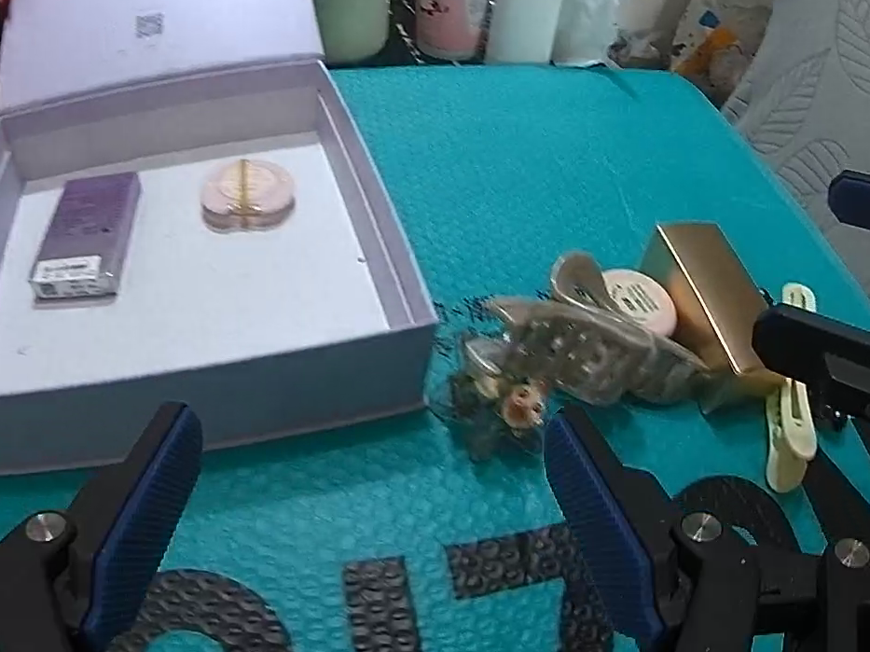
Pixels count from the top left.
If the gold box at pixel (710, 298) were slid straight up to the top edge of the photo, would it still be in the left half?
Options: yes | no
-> no
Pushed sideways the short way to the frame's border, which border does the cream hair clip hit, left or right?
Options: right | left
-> right
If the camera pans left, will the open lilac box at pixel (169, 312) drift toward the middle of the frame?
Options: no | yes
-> yes
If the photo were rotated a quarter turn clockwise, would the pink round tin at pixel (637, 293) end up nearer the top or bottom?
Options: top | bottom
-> bottom
